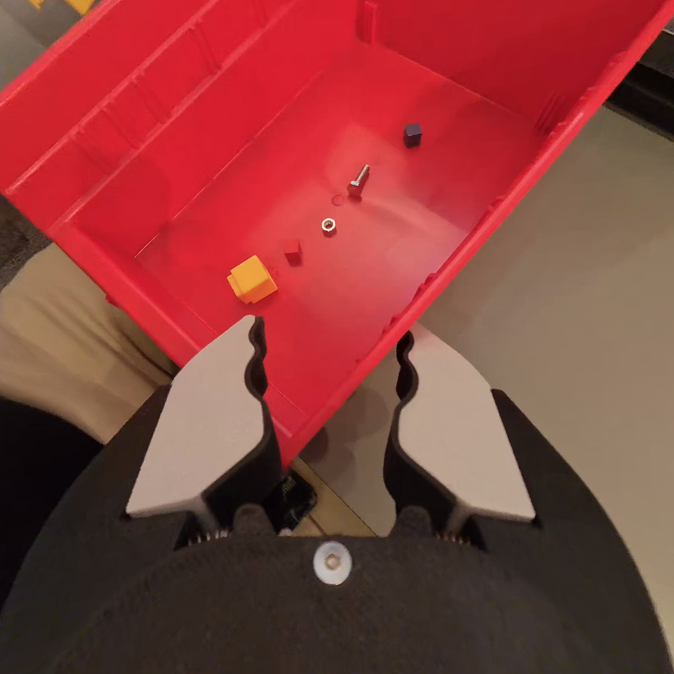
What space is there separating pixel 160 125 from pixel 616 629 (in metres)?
0.275

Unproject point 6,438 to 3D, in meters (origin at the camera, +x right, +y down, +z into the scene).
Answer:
(-0.200, 0.062, 0.184)

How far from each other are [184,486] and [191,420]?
0.060 ft

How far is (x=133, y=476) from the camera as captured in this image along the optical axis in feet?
0.208

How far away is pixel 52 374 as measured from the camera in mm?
228

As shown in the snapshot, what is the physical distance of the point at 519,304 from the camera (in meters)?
0.206

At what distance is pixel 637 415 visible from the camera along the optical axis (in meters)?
0.183

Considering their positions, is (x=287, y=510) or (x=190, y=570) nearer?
(x=190, y=570)

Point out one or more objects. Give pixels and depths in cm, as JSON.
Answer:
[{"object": "orange block", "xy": [252, 280], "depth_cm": 20.0}, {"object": "dark blue cube", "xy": [412, 134], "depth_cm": 22.3}, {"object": "nut", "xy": [328, 226], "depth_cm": 22.5}, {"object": "bolt", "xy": [359, 179], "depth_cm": 22.2}, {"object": "small red cube", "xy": [292, 251], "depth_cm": 21.4}]

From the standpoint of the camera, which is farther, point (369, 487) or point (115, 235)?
point (115, 235)

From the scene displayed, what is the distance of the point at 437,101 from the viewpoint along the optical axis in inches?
9.37

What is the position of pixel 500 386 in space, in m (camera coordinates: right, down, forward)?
(0.100, 0.031, 0.194)

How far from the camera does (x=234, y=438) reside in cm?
7.3

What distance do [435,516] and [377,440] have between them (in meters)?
0.129

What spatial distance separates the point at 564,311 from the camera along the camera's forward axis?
202mm

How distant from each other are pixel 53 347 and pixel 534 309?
1.136 feet

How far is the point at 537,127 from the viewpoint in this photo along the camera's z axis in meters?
0.224
